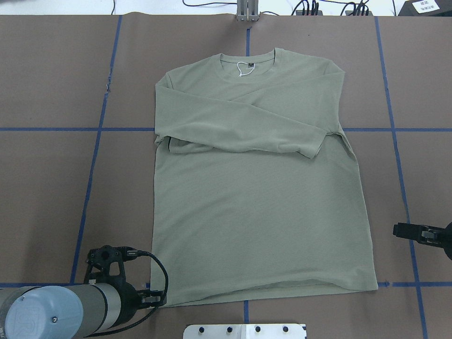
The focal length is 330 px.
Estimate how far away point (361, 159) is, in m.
0.870
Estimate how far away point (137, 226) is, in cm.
80.0
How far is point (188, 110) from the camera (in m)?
0.915
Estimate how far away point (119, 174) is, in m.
0.851
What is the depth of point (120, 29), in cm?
101.4
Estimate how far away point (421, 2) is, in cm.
111.9
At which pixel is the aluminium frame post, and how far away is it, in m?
(247, 10), 0.990 m
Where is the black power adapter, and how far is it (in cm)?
(410, 7), 111.5 cm
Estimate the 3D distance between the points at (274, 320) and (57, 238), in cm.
54.9
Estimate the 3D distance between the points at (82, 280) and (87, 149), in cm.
33.0
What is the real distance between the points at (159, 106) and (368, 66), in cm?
61.8
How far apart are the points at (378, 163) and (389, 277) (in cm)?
28.5
